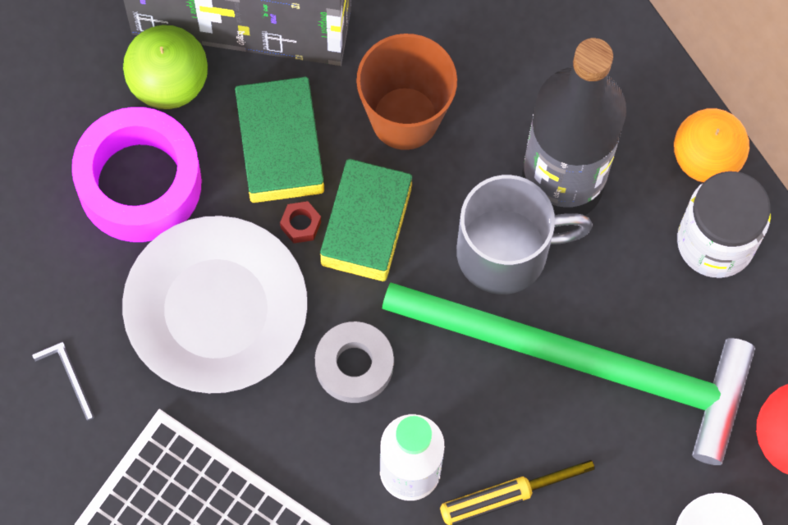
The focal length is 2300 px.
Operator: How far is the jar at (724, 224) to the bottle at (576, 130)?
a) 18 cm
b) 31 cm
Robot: a
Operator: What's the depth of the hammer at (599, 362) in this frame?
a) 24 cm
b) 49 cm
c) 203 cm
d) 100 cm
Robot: c
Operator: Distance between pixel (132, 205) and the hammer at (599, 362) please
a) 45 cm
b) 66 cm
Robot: a
